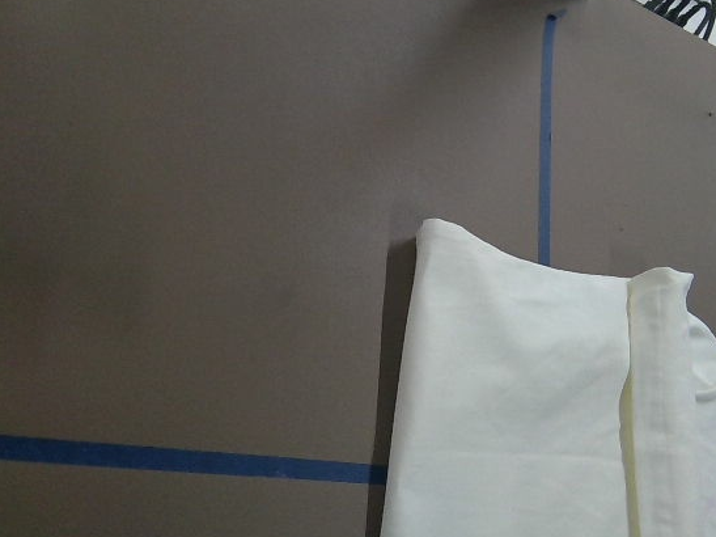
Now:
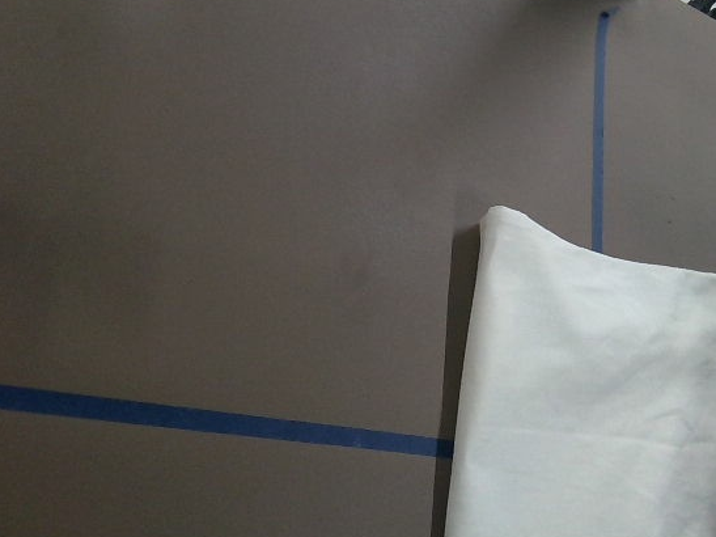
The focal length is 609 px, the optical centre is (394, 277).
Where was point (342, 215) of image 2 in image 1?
[265, 232]
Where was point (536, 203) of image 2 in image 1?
[477, 214]
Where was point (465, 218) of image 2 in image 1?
[401, 231]
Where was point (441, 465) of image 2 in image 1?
[374, 493]
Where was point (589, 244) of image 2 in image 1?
[535, 255]
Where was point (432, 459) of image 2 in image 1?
[364, 487]
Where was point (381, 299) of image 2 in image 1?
[308, 320]
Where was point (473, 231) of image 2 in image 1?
[409, 245]
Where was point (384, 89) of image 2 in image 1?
[312, 99]
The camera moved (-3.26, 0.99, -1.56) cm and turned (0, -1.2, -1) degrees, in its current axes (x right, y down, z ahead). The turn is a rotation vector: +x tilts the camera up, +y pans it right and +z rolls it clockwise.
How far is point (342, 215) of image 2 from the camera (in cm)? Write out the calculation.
Match in image 1: (265, 232)
Lens distortion: small
Corrected for the turn = (265, 232) rotated by (0, 1.2, 1) degrees = (279, 230)
Disparity in x = 279 - 342 = -63 px
Pixels from centre = 279 - 394 = -115 px
Depth = (focal length * move right - pixels from centre * move ahead) / disparity = (609 * (-3.26) - (-115) * (-1.56)) / (-63) = (-1985.34 - 179.4) / (-63) = -2164.74 / (-63) = 34.4 cm
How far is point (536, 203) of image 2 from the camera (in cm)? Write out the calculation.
Match in image 1: (477, 214)
Lens distortion: small
Corrected for the turn = (477, 214) rotated by (0, 1.2, 1) degrees = (491, 215)
Disparity in x = 491 - 536 = -45 px
Pixels from centre = 491 - 394 = 97 px
Depth = (focal length * move right - pixels from centre * move ahead) / disparity = (609 * (-3.26) - 97 * (-1.56)) / (-45) = (-1985.34 - (-151.32)) / (-45) = -1834.02 / (-45) = 40.8 cm
